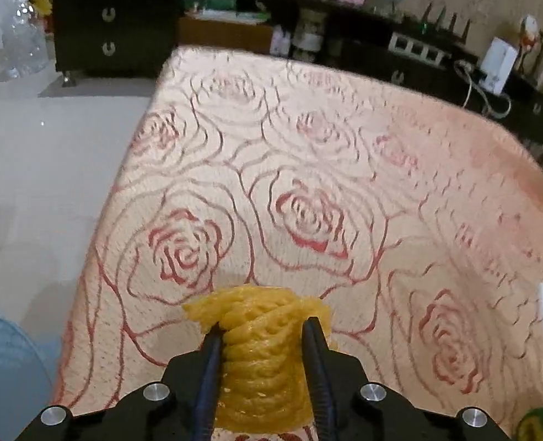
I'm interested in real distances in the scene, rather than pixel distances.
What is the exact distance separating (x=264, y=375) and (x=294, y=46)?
1512 mm

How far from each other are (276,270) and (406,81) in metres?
1.261

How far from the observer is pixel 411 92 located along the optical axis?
559mm

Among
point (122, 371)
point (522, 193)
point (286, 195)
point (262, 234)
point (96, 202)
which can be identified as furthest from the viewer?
point (96, 202)

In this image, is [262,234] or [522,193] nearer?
[262,234]

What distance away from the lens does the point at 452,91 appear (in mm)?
1225

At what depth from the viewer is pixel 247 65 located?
466mm

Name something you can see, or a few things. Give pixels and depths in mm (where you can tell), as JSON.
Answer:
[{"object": "green-and-yellow scrap", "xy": [542, 426]}, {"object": "yellow foam fruit net", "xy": [261, 365]}, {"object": "rose-patterned tablecloth", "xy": [316, 167], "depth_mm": 309}]

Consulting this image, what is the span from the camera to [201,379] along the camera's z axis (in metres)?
0.082

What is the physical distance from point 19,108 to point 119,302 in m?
1.338

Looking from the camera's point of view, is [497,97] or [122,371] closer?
[122,371]

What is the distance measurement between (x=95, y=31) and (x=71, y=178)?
0.646 meters

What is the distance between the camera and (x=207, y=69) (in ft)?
1.427

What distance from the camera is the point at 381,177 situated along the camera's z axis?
0.321m

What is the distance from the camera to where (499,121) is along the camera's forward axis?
1.276 m

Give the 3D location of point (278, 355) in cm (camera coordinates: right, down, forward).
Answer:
(0.2, 4.3, 10.3)

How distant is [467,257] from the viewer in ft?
0.876

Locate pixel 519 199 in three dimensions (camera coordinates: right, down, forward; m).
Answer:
(0.341, -0.035, 0.380)
